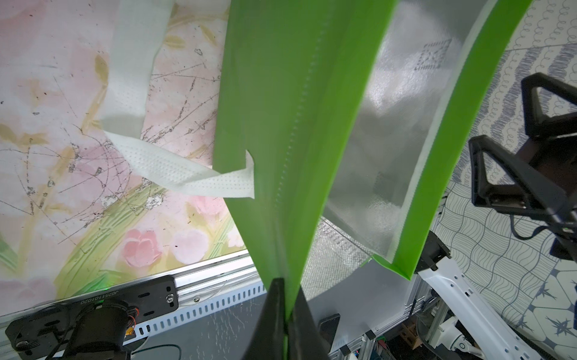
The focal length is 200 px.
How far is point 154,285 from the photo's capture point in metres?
0.337

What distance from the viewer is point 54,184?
24.5 centimetres

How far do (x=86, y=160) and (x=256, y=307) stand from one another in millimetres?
416

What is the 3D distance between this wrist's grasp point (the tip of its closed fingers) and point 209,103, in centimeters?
26.4

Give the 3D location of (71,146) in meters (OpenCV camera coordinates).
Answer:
(-0.254, -0.032, 0.240)

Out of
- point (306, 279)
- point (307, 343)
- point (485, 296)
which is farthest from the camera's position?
point (485, 296)

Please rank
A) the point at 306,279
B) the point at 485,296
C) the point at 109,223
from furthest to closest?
the point at 485,296, the point at 109,223, the point at 306,279

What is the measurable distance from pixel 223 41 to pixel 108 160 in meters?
0.208

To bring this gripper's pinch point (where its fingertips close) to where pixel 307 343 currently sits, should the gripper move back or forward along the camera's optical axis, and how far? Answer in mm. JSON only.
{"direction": "back", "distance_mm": 35}

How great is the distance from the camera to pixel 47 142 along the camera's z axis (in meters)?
0.231

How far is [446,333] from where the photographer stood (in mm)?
1089

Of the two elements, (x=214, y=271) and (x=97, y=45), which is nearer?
(x=97, y=45)

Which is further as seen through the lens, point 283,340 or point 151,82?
point 151,82

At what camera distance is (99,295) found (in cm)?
31.1

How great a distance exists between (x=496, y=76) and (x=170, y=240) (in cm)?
86.5

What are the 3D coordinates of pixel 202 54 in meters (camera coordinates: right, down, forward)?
(-0.107, -0.148, 0.264)

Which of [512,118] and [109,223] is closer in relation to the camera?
[109,223]

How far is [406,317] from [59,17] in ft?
4.227

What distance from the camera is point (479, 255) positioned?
0.627 metres

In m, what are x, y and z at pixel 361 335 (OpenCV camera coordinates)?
(0.291, 0.572, 0.768)

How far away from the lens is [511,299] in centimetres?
57.0

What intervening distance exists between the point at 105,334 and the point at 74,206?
17.1 centimetres

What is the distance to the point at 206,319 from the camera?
418 millimetres

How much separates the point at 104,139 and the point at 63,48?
92 mm

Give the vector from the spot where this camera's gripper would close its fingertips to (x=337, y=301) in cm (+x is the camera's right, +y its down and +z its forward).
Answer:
(15.7, 30.4, 51.3)

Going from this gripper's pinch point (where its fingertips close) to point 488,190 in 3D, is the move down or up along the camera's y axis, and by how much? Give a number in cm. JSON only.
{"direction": "up", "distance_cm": 3.5}

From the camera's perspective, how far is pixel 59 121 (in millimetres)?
229
